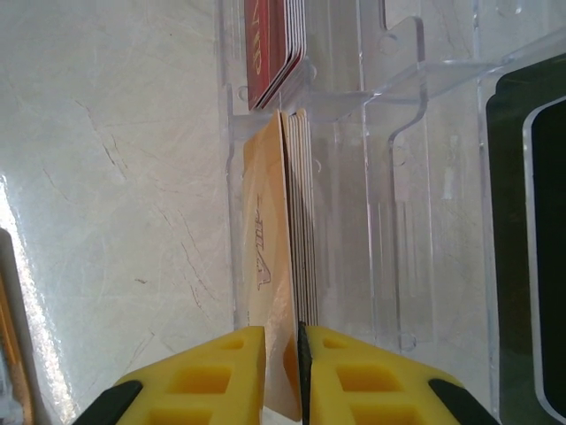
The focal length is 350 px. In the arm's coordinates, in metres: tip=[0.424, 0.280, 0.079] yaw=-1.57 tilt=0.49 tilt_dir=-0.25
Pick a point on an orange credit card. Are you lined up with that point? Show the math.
Orange credit card: at (270, 266)
Where the gripper would land: (284, 344)
Gap right in the picture ≈ -0.003 m
Gap up in the picture ≈ 0.019 m
Picture right, in the arm's axes = (cos(yaw), sin(yaw)) = (cos(-1.57), sin(-1.57)) = (0.001, -1.000)
Picture up, in the arm's axes = (-sin(yaw), cos(yaw)) = (1.000, 0.001)
Move = gap right × picture right + gap up × picture up = -0.003 × (0.001, -1.000) + 0.019 × (1.000, 0.001) = (0.019, 0.003) m
New position = tip + move = (0.424, 0.280) + (0.019, 0.003) = (0.443, 0.283) m
Distance to move = √(0.019² + 0.003²) = 0.019 m
Lined up (within 0.02 m)? 0.019 < 0.02, so yes
